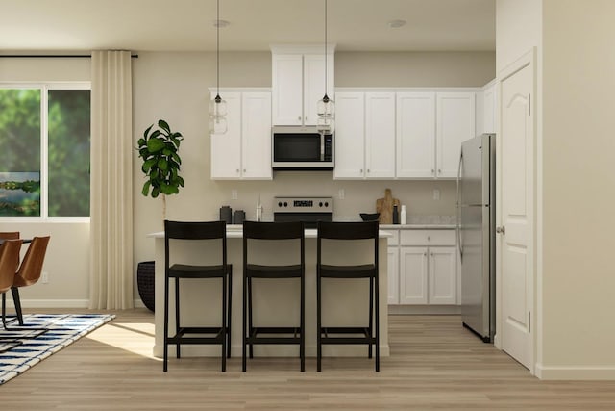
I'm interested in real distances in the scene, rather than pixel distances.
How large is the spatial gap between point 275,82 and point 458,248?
2.69 m

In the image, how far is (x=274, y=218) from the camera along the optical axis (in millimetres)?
6895

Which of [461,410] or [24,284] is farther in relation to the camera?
[24,284]

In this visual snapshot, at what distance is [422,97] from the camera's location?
6.70m

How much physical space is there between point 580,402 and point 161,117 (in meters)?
5.33

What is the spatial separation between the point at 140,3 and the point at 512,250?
12.6 feet

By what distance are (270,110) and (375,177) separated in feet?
4.63

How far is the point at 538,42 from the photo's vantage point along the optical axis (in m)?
4.07

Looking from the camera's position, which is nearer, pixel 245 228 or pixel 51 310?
pixel 245 228

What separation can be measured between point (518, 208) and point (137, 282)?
4187 millimetres

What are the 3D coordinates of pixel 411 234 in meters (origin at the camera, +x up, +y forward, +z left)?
(-0.32, 6.46, -1.14)

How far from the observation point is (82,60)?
7.00 metres

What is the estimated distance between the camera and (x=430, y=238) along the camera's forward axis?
6.46m

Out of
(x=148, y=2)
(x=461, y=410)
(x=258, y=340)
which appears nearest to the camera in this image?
(x=461, y=410)

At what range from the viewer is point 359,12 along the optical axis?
18.3 feet

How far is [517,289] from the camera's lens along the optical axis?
14.5 ft

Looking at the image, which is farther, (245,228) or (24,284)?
(24,284)

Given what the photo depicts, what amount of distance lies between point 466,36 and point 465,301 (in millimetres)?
2832

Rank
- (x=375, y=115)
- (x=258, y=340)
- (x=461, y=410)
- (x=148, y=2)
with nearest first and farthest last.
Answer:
(x=461, y=410)
(x=258, y=340)
(x=148, y=2)
(x=375, y=115)

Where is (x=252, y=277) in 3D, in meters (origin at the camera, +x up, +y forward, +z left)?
(-0.53, 4.30, 0.40)

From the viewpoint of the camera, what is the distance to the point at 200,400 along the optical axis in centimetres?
353

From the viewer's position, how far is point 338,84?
275 inches

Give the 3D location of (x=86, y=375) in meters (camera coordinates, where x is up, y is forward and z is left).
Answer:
(-1.18, 4.09, 1.54)
